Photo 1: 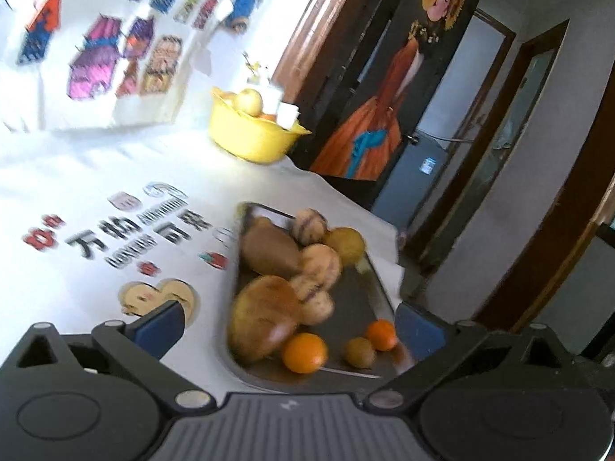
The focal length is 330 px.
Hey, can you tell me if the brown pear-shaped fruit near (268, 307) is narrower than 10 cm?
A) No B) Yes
B
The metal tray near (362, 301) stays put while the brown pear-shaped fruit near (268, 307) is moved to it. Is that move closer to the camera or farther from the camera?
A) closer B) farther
B
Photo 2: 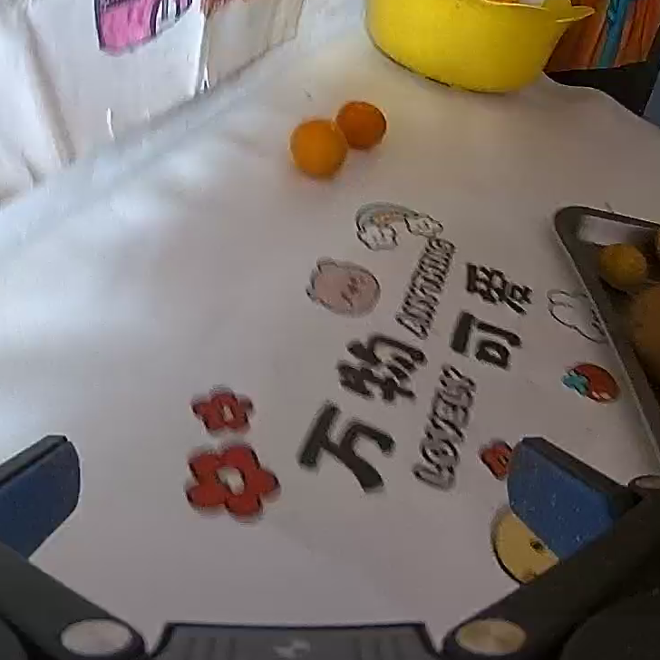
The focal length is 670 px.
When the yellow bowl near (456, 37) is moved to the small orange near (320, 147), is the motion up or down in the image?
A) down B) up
A
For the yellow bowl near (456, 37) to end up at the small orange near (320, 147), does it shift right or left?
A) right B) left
B
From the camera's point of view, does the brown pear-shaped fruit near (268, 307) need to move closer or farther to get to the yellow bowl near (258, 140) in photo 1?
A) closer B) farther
B
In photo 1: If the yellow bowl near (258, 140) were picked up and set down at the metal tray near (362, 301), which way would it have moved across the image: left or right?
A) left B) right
B
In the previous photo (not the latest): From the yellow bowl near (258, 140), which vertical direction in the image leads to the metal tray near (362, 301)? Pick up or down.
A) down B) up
A
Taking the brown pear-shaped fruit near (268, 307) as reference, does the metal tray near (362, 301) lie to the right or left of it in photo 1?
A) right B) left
A
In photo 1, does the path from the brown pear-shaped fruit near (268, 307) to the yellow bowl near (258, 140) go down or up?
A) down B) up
B
